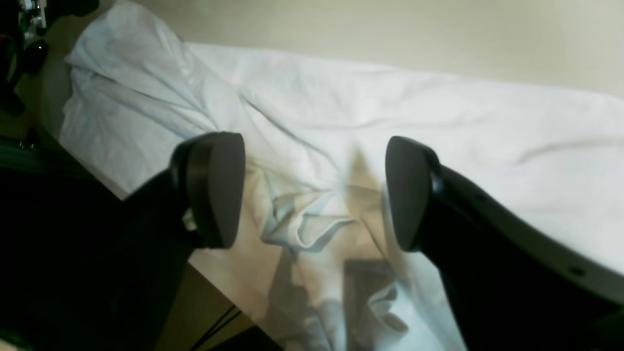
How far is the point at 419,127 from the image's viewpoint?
0.194 meters

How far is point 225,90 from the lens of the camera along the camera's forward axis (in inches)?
10.52

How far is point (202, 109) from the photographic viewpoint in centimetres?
27.0

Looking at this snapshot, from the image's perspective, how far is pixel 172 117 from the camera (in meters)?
0.278

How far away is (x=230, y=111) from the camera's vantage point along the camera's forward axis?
26.2cm

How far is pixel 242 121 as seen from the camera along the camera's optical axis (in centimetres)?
25.5

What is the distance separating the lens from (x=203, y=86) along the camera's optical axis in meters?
0.277

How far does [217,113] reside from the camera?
26.5cm

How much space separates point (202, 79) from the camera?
0.915 feet

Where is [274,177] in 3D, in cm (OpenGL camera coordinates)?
(-3.3, -0.2, -23.4)

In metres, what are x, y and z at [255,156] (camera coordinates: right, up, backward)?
(-0.052, 0.018, -0.243)

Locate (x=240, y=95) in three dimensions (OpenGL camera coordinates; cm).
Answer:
(-7.1, 7.9, -26.2)
